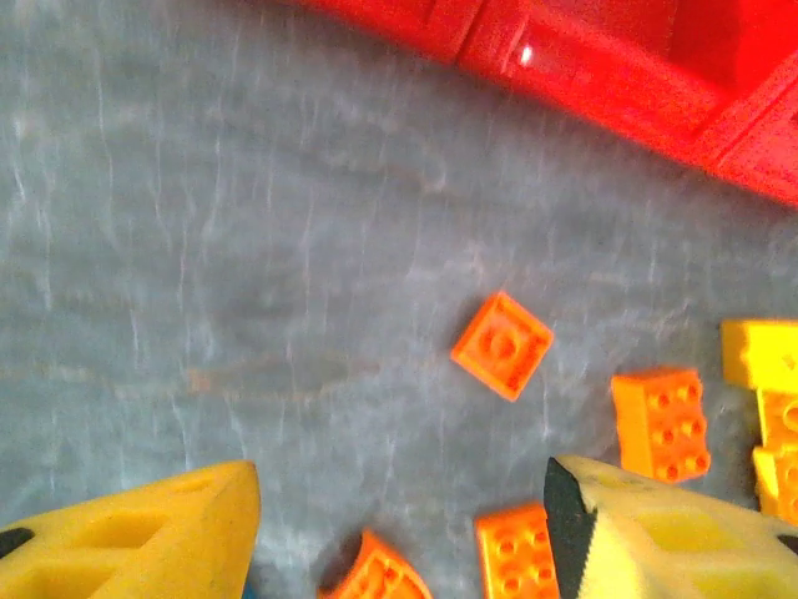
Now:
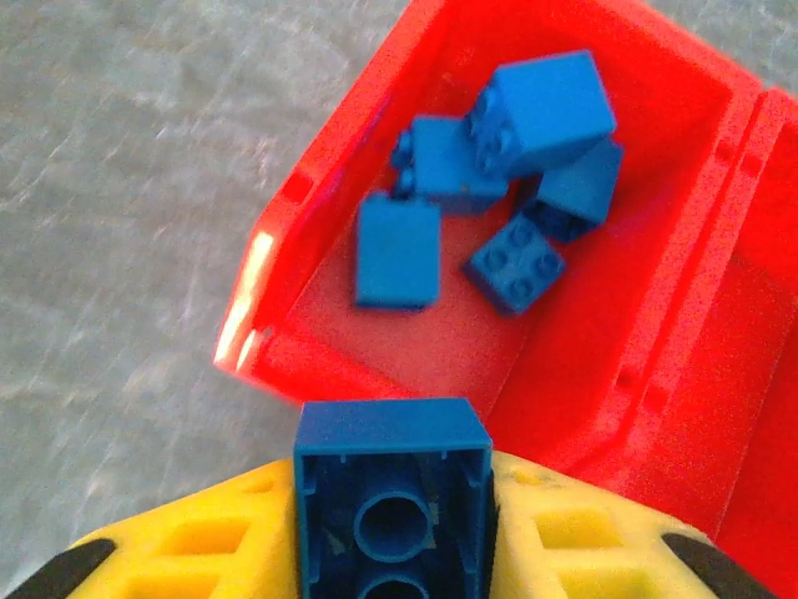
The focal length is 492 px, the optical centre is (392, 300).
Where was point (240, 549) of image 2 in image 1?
on the gripper
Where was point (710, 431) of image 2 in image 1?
out of view
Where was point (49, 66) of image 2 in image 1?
out of view
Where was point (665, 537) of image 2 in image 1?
on the gripper
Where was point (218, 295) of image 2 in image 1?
out of view
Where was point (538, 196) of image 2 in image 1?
out of view
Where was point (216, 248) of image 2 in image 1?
out of view
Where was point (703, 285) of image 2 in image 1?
out of view
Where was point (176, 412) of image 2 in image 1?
[88, 36]
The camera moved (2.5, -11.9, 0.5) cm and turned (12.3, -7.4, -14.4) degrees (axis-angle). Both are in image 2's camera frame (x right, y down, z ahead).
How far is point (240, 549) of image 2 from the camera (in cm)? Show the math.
In image 1: it moves with the camera, so can't triangulate
Estimated depth ≈ 6.2 cm
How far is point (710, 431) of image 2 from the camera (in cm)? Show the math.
In image 1: out of view, so can't triangulate
Estimated depth ≈ 23.1 cm
